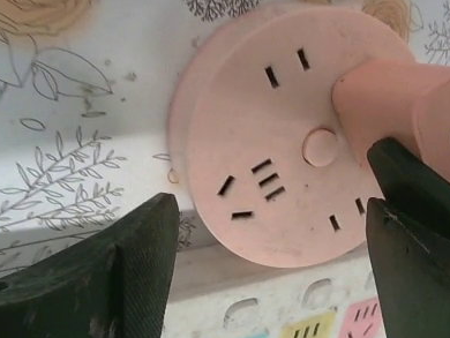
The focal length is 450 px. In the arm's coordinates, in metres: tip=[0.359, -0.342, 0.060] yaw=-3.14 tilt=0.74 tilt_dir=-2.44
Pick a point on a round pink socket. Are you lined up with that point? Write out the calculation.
Round pink socket: pixel (260, 141)
Going straight down, the gripper lands at: (247, 186)
Gap right in the image ≈ 0.006 m
Gap up in the image ≈ 0.016 m
Image right, in the arm's axes = (cos(yaw), sin(yaw)) = (cos(-3.14), sin(-3.14)) = (-1.000, -0.002)
Image up, in the arm's axes = (-sin(yaw), cos(yaw)) = (0.002, -1.000)
Move = gap right * image right + gap up * image up = 0.006 * (-1.000, -0.002) + 0.016 * (0.002, -1.000) = (-0.006, -0.016) m
Goal = tip + move = (0.359, -0.342) + (-0.006, -0.016) = (0.353, -0.358) m
Distance to move = sqrt((-0.006)^2 + (-0.016)^2) = 0.017 m
Lined up (within 0.02 m)? 0.017 < 0.02, so yes
